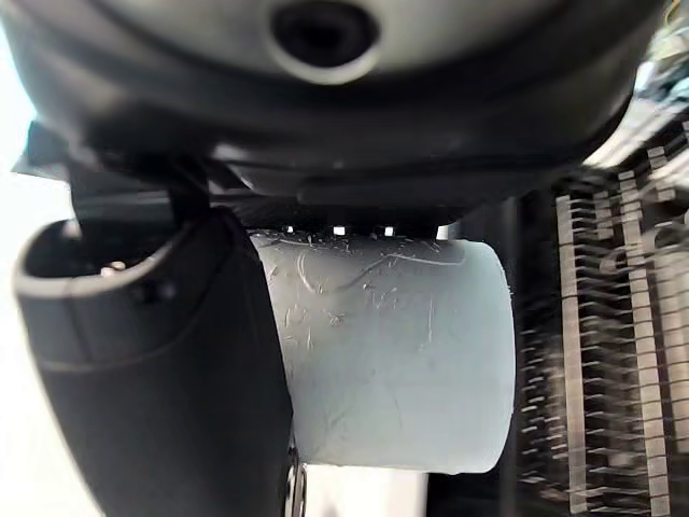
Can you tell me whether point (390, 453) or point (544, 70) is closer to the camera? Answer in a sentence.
That would be point (544, 70).

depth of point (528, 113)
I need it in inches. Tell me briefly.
Looks like 2.1 in.

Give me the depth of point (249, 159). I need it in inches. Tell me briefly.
Estimated at 2.2 in.

